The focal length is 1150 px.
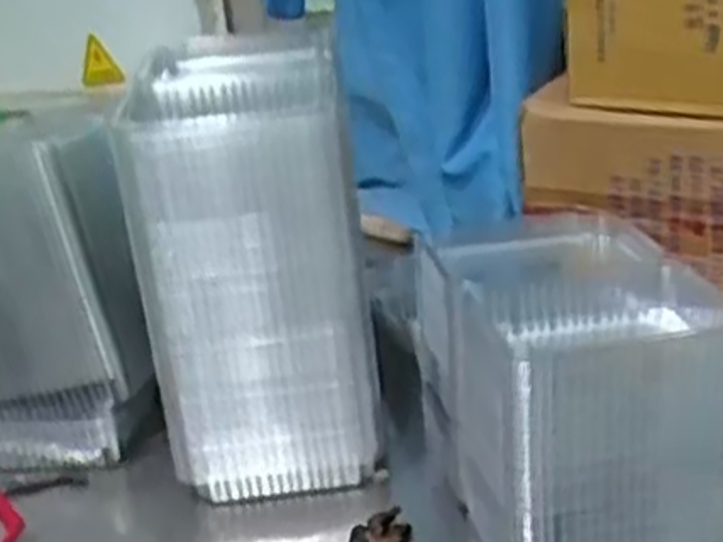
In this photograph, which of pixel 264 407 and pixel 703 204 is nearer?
pixel 264 407

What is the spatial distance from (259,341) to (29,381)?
0.846 ft

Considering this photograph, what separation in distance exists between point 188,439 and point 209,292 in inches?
5.19

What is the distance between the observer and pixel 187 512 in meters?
1.025

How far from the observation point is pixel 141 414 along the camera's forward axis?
106.4cm

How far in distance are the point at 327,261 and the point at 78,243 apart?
0.783ft

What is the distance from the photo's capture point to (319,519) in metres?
0.979

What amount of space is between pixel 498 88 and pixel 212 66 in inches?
13.92

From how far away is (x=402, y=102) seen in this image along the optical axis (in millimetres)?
1561

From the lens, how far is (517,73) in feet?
4.268

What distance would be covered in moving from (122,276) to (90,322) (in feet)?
0.161

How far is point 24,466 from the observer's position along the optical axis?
1.092 m

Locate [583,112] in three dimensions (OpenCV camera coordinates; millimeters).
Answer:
(221, -158, 1139)

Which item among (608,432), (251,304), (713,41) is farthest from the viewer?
(713,41)

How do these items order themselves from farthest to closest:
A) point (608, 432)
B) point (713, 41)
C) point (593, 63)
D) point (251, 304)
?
point (593, 63) > point (713, 41) > point (251, 304) > point (608, 432)

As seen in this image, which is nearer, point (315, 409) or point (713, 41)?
point (315, 409)

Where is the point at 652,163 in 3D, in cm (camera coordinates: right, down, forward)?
(29.3, -10.8, 114.2)

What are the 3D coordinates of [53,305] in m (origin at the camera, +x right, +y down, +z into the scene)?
(-0.269, 0.031, 1.025)

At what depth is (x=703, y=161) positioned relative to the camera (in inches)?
43.26

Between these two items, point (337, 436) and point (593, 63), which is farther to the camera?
point (593, 63)

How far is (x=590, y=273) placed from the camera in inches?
36.89

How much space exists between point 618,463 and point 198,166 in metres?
0.385

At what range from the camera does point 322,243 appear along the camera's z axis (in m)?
0.917
